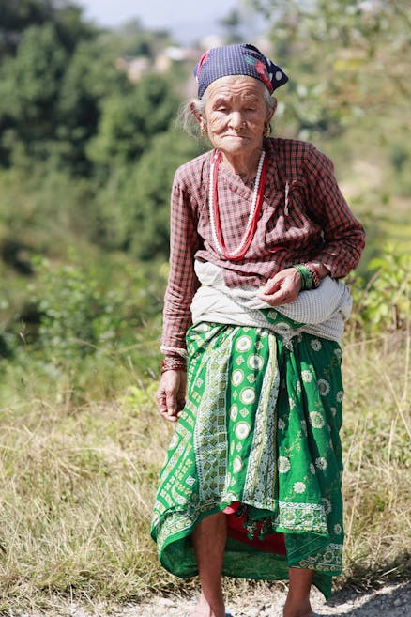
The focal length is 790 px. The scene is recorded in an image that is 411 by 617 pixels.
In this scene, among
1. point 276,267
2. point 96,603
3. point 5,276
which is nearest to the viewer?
point 276,267

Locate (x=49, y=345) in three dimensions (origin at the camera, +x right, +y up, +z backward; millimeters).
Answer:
(-1211, -284, -6122)

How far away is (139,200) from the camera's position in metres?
26.9

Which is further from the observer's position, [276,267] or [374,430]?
[374,430]

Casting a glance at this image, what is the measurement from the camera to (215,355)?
2224 millimetres

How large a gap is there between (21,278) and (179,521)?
2457cm

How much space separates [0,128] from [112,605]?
3685cm

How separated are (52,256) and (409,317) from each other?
25.4m

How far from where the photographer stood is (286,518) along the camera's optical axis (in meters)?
2.13

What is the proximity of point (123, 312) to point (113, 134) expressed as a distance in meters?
26.1

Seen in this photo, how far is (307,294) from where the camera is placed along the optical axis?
2172 millimetres

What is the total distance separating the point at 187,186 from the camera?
2.27 meters

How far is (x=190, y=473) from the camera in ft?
7.27

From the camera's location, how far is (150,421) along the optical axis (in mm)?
3391

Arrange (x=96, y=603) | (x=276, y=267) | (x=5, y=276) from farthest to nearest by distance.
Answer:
(x=5, y=276) → (x=96, y=603) → (x=276, y=267)

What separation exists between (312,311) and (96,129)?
34.7m

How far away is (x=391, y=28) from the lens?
7993mm

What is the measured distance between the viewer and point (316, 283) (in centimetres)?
220

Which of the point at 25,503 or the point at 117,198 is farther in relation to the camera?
the point at 117,198

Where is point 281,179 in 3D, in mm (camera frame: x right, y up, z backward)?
(215, 361, -2217)

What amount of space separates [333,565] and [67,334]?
3711 millimetres

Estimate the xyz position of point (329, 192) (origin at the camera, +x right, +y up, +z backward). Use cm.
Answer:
(35, 33, -222)

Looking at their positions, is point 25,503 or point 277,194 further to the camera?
point 25,503
